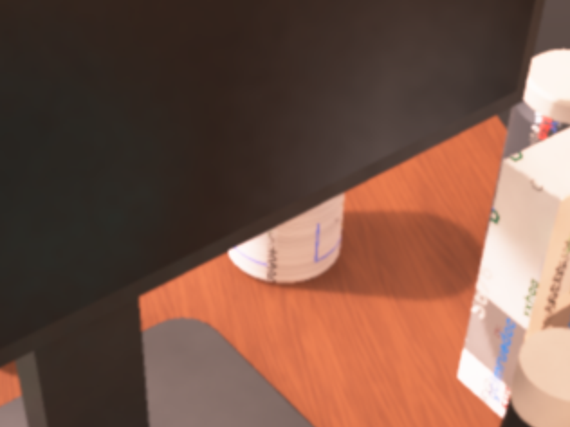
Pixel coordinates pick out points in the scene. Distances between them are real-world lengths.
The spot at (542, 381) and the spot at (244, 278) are 375 mm apart.
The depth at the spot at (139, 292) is 477 mm.
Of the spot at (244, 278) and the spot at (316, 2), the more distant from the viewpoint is the spot at (244, 278).
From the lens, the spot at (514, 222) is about 539 mm away.
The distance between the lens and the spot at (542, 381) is 330 mm.
